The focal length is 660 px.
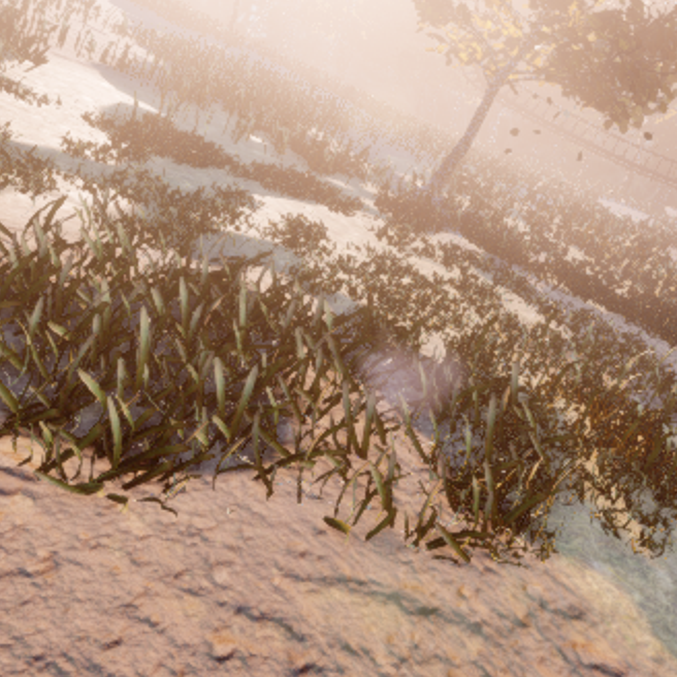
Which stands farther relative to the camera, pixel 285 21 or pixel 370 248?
pixel 285 21

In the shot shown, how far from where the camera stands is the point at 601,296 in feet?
64.2

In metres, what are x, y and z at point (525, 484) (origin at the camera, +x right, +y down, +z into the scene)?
(2.19, 1.63, 7.88)

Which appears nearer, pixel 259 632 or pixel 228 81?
pixel 259 632

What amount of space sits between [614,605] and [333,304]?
260 inches

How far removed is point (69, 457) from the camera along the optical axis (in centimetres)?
554

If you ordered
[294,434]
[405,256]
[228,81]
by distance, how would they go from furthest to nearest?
1. [228,81]
2. [405,256]
3. [294,434]

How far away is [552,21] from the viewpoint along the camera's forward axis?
2055 centimetres

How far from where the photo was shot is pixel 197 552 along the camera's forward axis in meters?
5.39

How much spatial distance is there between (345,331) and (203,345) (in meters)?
3.45

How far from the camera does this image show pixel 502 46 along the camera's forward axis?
27.6 m

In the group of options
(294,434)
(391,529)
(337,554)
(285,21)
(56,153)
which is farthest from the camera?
(285,21)

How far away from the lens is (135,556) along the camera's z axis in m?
5.15

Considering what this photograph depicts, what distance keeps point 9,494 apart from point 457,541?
3.74 meters

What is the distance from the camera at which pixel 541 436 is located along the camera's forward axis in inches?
366

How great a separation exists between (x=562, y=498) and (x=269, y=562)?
4.14m

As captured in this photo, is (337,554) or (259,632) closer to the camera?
(259,632)

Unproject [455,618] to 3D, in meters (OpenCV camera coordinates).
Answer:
(0.99, 2.24, 5.85)

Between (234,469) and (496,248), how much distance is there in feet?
54.1

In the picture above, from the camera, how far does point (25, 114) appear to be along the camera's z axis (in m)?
15.2

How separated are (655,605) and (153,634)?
16.4ft

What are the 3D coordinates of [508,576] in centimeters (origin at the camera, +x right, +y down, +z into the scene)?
(163, 217, 655)

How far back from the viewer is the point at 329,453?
647cm
